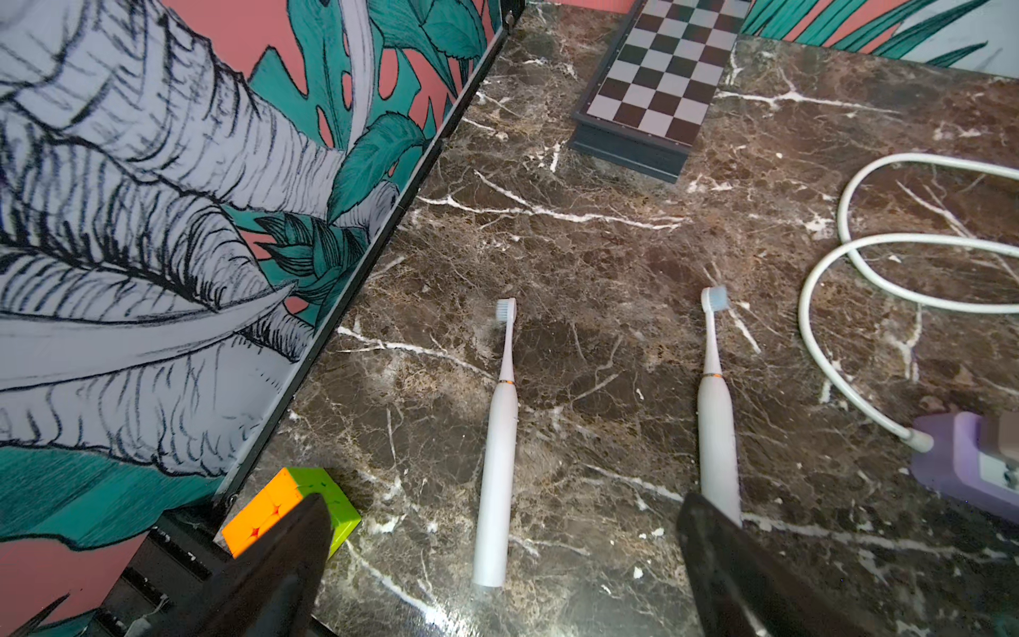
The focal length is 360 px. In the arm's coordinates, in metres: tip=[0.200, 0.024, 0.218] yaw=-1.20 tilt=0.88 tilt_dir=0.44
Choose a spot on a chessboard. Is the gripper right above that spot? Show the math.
Chessboard: at (645, 100)
Going straight down, the gripper lands at: (523, 486)
Error right in the picture ≈ 0.140 m
Error up in the picture ≈ 0.346 m
Picture right, in the arm's axes = (cos(yaw), sin(yaw)) = (cos(-1.20), sin(-1.20)) = (0.362, -0.932)
Picture up, in the arm's axes = (-sin(yaw), cos(yaw)) = (0.932, 0.362)
Move = error right * picture right + error up * picture up = 0.140 * (0.362, -0.932) + 0.346 * (0.932, 0.362) = (0.373, -0.005) m
Goal = tip + move = (0.200, 0.024) + (0.373, -0.005) = (0.573, 0.019) m
Distance to move = sqrt(0.373^2 + (-0.005)^2) = 0.373 m
Lined up (within 0.02 m)? 0.373 >= 0.02, so no
